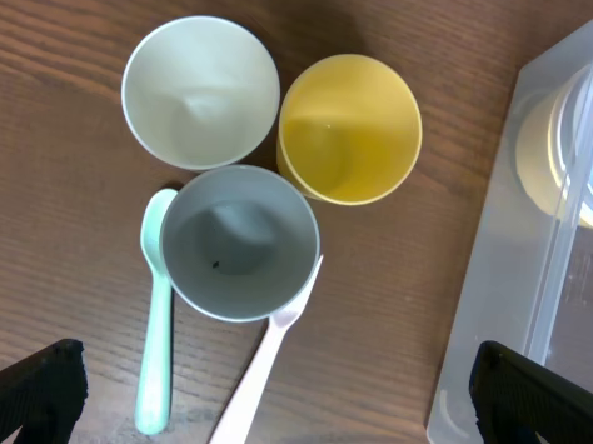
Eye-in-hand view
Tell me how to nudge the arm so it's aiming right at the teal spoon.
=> Left 79 mm, then down 156 mm
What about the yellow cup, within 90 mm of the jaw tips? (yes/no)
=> No
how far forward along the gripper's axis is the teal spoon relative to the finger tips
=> 112 mm
